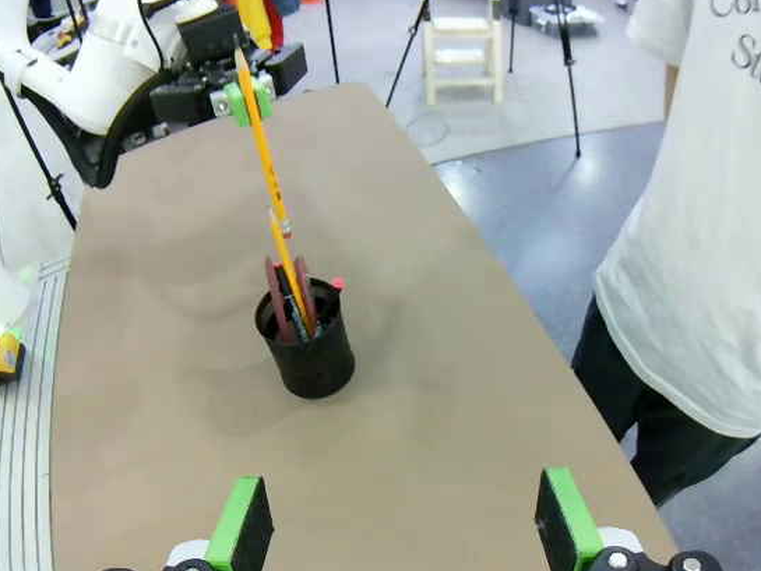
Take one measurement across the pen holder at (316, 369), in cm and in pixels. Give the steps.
Real span ≈ 7.2 cm
Edge pixels: (273, 352), (344, 329)
Apparent span = sqrt((344 - 273)^2 + (352 - 329)^2) = 75 px
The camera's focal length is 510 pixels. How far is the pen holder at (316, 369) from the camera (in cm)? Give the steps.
Distance from the camera = focal length * real span / apparent span = 510 * 7.2 / 75 = 49.0 cm
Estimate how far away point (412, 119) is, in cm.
257.0
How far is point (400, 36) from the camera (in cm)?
326.4
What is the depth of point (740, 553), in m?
1.169
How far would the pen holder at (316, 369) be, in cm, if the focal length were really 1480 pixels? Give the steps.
Distance from the camera = focal length * real span / apparent span = 1480 * 7.2 / 75 = 142.1 cm
